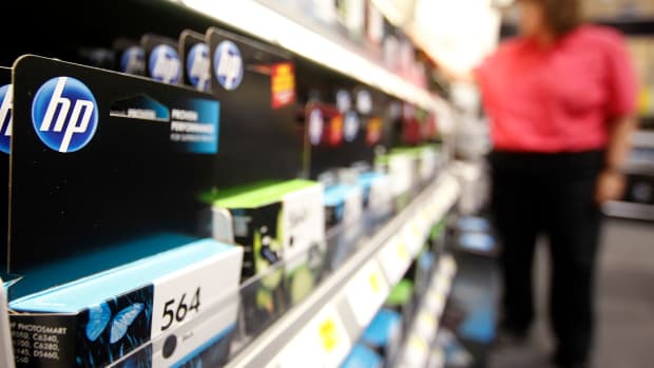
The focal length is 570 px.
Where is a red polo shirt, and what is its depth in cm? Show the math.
Position in the image: (558, 91)
Endpoints: (486, 112), (632, 70)
Size in pixels = √((632 − 486)² + (112 − 70)²) = 152 px
Physical size ≈ 56.9 cm
Depth = focal length × physical size ÷ size in pixels = 570 × 56.9 ÷ 152 = 213.4 cm
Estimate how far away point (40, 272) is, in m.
0.709
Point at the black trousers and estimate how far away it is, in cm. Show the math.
Position in the image: (566, 231)
Endpoints: (539, 155), (564, 357)
Size in pixels = √((564 − 539)² + (357 − 155)²) = 204 px
Physical size ≈ 81.5 cm
Depth = focal length × physical size ÷ size in pixels = 570 × 81.5 ÷ 204 = 227.7 cm
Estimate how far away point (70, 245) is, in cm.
73.2
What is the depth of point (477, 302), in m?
2.686
